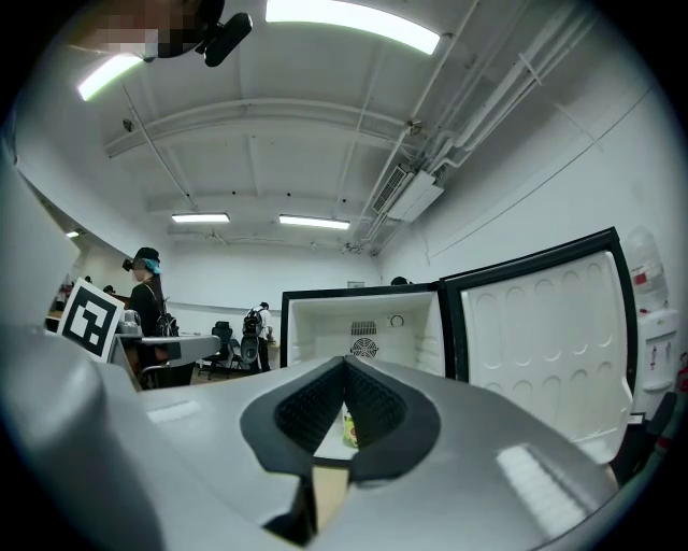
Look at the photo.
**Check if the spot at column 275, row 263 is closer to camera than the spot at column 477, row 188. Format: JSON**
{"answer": false}

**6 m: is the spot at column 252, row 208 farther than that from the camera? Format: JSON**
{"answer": false}

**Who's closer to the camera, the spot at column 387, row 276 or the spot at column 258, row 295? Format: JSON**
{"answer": "spot at column 258, row 295"}

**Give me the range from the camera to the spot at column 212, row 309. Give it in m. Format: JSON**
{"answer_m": 3.18}

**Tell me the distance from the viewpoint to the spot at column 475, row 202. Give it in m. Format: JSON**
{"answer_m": 1.76}

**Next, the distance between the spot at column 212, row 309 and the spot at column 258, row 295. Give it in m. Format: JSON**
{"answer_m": 1.20}

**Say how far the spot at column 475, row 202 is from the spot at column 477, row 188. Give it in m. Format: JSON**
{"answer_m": 0.20}

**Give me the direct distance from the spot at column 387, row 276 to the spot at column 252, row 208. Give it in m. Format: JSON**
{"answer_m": 3.52}

